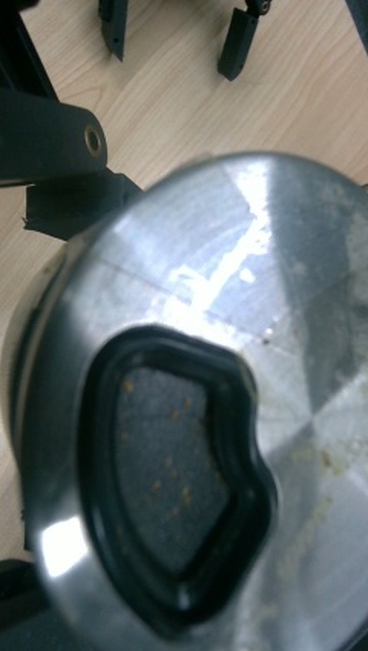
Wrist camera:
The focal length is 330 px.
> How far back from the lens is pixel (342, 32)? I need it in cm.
About 32.9 centimeters
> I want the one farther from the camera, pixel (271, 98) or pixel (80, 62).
Pixel (271, 98)
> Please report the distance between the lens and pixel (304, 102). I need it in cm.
About 31.4 centimeters
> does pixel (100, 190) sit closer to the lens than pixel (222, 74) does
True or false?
True
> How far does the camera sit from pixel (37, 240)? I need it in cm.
About 21.4 centimeters
